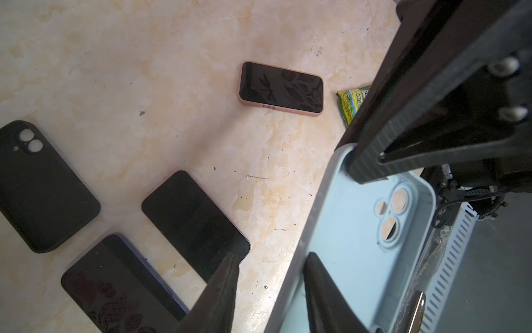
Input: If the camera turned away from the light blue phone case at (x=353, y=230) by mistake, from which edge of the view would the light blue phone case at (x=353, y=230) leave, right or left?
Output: Right
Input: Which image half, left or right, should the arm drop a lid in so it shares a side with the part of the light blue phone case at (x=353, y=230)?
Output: Right
